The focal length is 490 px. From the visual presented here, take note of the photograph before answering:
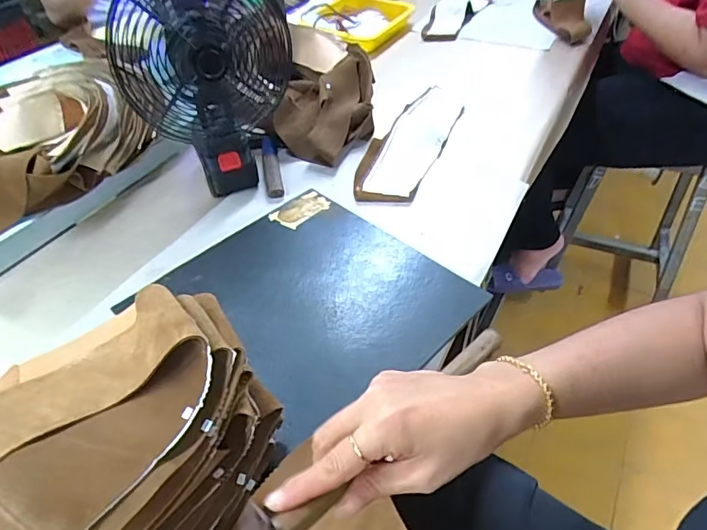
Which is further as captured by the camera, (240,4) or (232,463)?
(240,4)

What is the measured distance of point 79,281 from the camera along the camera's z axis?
0.621 m

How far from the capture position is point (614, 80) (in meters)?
1.060

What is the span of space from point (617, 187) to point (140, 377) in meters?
1.488

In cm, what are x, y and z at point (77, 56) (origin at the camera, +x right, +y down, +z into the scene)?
(-58.6, -44.4, 104.3)

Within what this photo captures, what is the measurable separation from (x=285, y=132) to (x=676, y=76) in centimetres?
79.6

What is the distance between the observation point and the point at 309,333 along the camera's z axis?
1.752 ft

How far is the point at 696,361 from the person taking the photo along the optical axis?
346mm

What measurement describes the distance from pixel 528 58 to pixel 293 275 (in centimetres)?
77.9

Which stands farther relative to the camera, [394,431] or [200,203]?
[200,203]

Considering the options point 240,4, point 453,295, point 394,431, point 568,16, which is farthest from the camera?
point 568,16

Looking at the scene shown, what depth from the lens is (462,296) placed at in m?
0.545

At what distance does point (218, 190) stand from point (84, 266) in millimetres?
203

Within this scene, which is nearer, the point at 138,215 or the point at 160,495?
the point at 160,495

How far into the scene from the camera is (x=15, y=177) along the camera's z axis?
609mm

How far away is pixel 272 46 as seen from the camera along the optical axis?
86.3 centimetres

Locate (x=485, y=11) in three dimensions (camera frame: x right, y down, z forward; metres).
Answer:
(0.326, -0.626, 1.209)

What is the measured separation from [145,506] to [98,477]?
0.034 metres

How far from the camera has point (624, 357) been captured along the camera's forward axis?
340mm

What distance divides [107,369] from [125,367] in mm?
14

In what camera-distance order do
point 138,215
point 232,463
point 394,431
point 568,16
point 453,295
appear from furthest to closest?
point 568,16 → point 138,215 → point 453,295 → point 232,463 → point 394,431

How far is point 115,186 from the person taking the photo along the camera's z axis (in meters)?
0.713

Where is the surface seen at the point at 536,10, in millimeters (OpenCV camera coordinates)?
(439, -611, 1175)
